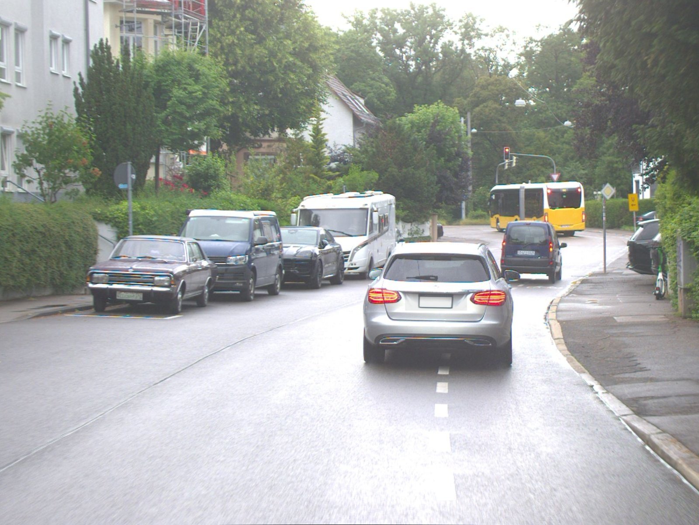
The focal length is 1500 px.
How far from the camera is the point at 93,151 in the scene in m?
33.1

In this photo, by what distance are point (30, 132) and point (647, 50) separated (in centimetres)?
3060

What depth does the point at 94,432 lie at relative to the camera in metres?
11.9

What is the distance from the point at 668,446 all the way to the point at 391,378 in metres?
5.83

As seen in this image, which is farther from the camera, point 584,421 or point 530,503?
point 584,421

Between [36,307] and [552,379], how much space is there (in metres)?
13.7

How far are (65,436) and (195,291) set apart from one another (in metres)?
16.6

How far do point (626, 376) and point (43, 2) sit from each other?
27.8m

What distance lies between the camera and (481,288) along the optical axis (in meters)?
16.6

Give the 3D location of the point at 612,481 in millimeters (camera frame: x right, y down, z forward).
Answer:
(1694, 1403, 9661)

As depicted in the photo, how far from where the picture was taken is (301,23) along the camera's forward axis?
216 ft

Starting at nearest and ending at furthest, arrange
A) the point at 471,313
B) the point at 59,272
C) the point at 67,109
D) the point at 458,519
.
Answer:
the point at 458,519, the point at 471,313, the point at 59,272, the point at 67,109

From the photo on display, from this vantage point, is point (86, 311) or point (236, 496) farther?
point (86, 311)

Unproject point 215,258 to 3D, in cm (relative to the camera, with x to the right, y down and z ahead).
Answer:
(-270, -8, 3007)

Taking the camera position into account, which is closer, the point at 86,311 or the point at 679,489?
the point at 679,489

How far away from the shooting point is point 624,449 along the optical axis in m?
11.3

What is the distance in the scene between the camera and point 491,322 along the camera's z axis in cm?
1657

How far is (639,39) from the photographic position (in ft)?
37.8

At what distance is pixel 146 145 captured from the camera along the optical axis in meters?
40.2

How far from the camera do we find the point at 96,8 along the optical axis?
44383mm

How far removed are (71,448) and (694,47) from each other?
5.30m

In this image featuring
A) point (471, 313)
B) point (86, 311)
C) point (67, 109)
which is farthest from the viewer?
point (67, 109)

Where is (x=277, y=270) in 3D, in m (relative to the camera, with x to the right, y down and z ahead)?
(-1.65, 0.19, 34.34)
